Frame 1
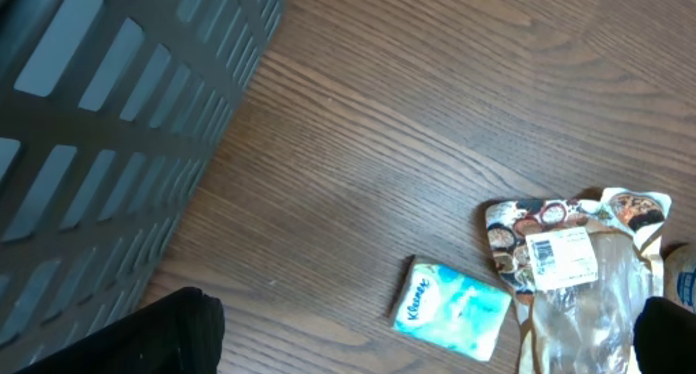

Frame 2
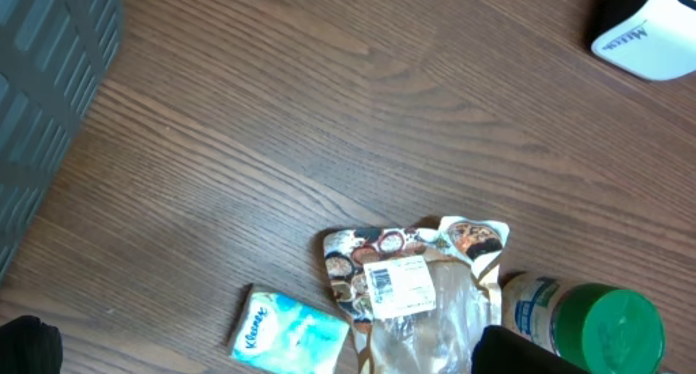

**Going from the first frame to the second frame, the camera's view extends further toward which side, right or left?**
right

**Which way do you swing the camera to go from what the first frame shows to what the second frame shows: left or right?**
right

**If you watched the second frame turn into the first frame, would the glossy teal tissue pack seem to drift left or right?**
right

